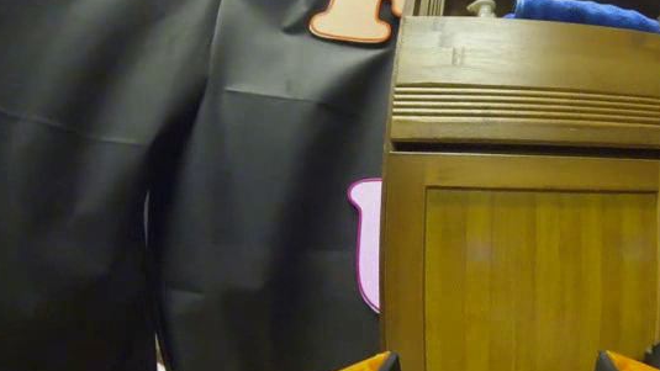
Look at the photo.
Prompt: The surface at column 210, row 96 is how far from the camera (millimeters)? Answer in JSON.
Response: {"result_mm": 667}

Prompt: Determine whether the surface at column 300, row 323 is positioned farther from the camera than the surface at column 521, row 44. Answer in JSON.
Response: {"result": true}

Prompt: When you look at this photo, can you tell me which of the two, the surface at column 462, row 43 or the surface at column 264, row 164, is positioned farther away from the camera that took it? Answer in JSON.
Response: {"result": "surface at column 264, row 164"}

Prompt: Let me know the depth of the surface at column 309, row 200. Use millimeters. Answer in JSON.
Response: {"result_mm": 683}

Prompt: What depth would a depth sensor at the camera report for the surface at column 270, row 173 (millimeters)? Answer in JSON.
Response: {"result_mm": 673}

